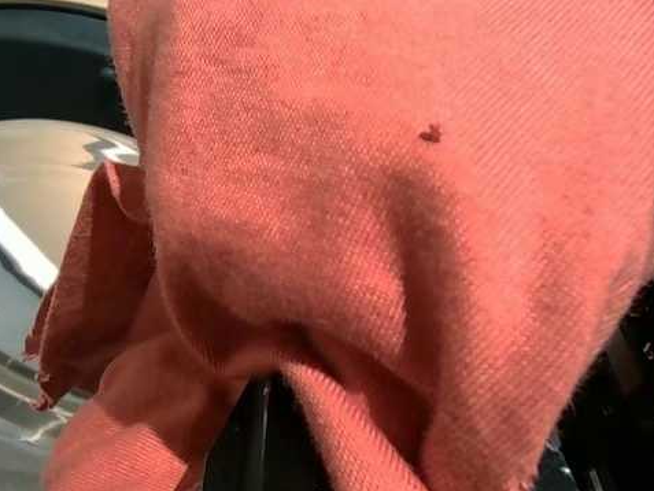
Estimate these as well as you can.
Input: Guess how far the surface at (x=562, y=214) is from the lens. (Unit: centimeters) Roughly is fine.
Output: approximately 8 centimetres
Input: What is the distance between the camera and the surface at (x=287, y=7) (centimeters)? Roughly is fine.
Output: approximately 9 centimetres
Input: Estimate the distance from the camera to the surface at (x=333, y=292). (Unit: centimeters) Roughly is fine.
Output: approximately 7 centimetres
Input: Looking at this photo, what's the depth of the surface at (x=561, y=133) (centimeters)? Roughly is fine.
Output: approximately 8 centimetres
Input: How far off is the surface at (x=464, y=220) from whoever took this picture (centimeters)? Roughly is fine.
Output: approximately 7 centimetres
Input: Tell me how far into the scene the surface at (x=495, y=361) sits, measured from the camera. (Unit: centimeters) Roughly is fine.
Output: approximately 7 centimetres
